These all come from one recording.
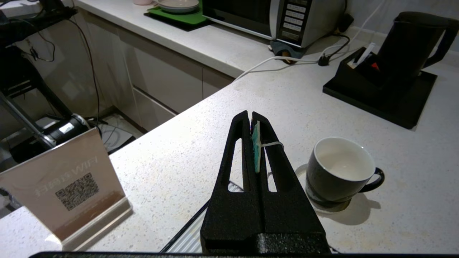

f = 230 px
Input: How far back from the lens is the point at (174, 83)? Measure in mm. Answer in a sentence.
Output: It's 1077 mm away.
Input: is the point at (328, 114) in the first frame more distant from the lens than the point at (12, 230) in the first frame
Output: Yes
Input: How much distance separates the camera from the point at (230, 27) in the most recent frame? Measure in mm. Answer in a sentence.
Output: It's about 1011 mm away.
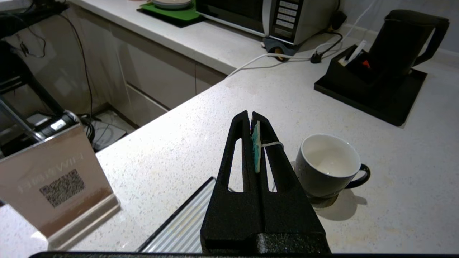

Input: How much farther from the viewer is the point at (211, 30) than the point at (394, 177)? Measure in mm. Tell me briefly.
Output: By about 492 mm.
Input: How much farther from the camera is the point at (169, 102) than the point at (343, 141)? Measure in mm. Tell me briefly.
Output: 788 mm behind.
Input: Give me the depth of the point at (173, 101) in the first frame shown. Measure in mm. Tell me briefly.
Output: 1165 mm, roughly.
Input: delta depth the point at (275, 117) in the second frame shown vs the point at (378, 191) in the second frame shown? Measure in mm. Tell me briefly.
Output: 136 mm behind.
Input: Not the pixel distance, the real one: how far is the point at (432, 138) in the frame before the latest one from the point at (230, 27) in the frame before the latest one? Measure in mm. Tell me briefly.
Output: 813 mm
